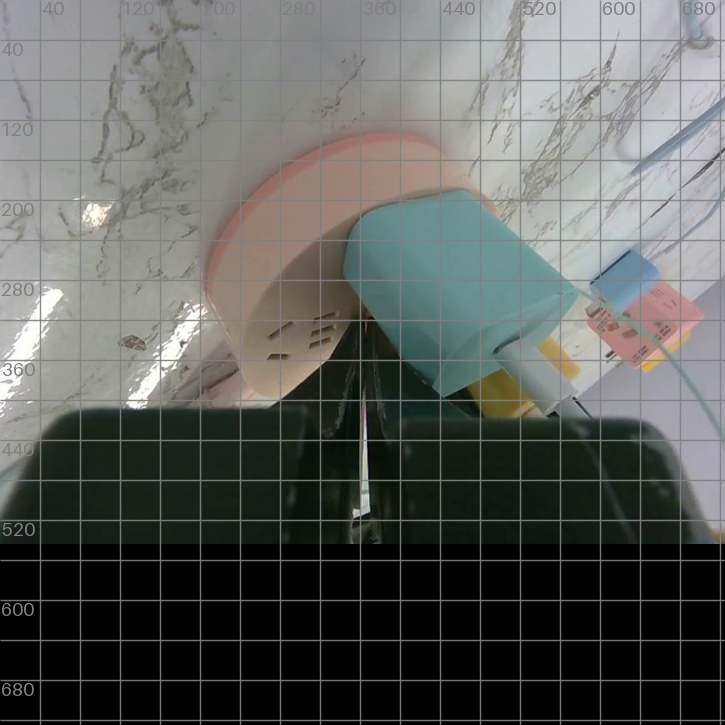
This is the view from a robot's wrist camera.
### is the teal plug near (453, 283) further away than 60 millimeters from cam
Yep.

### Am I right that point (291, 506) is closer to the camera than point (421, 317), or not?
Yep.

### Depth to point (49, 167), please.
Point (49, 167) sits about 95 millimeters away.

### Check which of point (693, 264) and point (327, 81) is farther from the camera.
Point (693, 264) is more distant.

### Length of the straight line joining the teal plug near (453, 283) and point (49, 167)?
~91 millimeters

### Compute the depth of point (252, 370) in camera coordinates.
About 134 millimeters from the camera.

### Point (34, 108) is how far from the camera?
About 86 millimeters.

